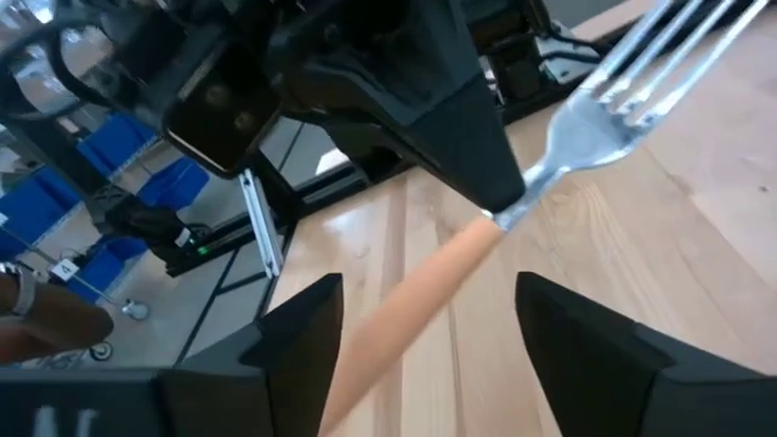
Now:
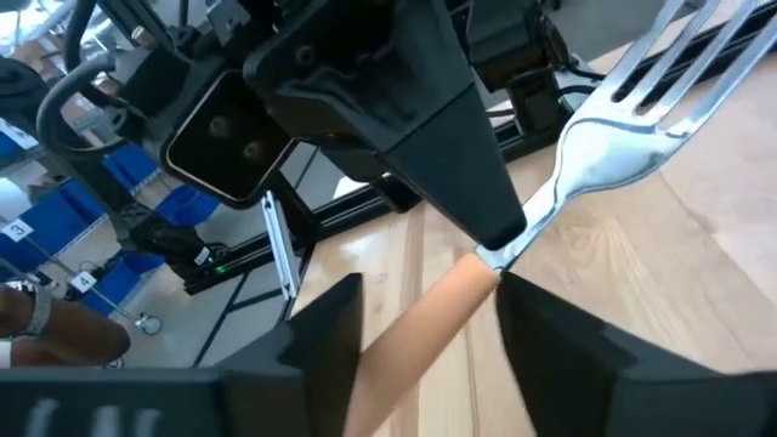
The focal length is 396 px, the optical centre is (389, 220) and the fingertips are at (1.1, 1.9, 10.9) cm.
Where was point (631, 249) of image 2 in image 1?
[611, 214]
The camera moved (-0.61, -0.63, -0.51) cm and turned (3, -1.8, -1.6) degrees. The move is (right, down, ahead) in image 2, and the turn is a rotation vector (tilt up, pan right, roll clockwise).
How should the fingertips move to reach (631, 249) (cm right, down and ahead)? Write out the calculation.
In image 1: (611, 214)
Lens distortion: small
Corrected for the turn = (611, 214) rotated by (-3, 1.8, 1.6) degrees = (628, 241)
Parallax in y = 241 − 249 = -8 px, too small to triangulate
Depth ≈ 29.4 cm
Right of the camera ≈ 18.2 cm
Down from the camera ≈ 2.2 cm
From the fingertips = (right, down, depth) − fingertips = (18.2, 2.2, 29.4) − (1.1, 1.9, 10.9) = (17.1, 0.3, 18.5) cm
Between the fingers? no
